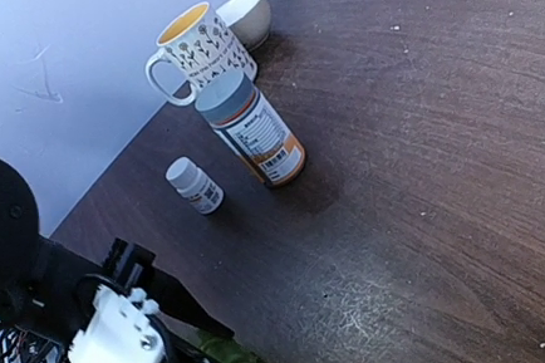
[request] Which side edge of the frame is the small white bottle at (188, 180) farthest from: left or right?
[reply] Right
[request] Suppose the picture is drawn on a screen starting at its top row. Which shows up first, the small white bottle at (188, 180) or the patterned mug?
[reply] The patterned mug
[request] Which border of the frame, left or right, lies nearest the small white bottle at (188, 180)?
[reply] Left
